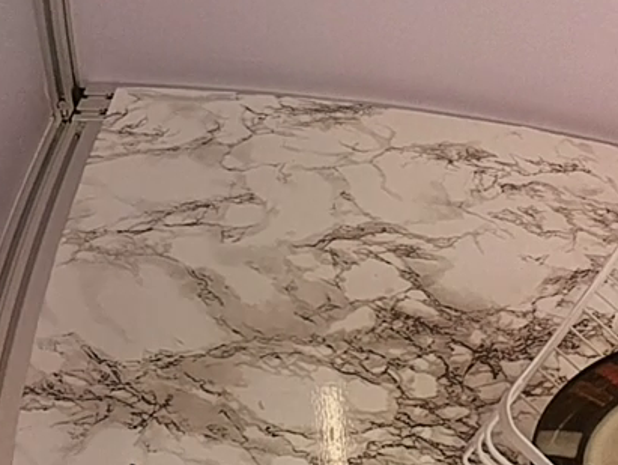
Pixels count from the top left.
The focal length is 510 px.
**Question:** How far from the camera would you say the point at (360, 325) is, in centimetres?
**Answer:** 38.6

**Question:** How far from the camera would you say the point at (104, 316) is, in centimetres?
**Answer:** 35.9

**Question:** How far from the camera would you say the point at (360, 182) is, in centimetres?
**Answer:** 48.8

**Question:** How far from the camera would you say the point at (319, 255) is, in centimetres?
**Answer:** 42.4

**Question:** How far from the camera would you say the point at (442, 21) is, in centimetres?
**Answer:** 51.3

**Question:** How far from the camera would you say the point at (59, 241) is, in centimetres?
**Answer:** 40.2

